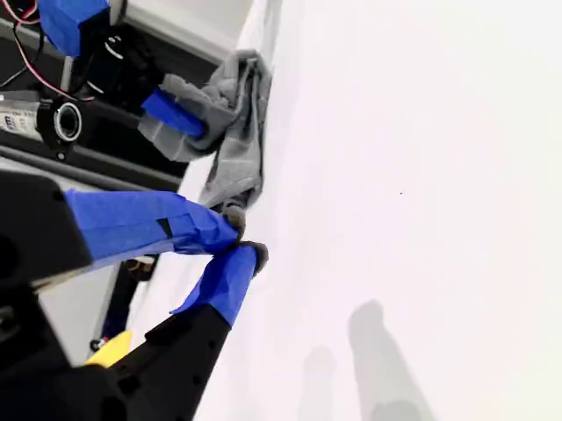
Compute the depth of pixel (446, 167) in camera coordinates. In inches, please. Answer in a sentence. The camera is separated from pixel (446, 167) by 5.7 in.
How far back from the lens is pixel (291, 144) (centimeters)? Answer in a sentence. Measured from the camera, pixel (291, 144) is 29.1 cm away.
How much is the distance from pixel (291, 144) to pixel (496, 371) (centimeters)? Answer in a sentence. Going straight from pixel (291, 144) to pixel (496, 371) covers 21.0 cm.
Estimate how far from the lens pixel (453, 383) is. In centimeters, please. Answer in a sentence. The distance from the camera to pixel (453, 383) is 12.0 cm.
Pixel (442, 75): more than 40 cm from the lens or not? no
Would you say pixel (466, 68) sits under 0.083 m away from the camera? no
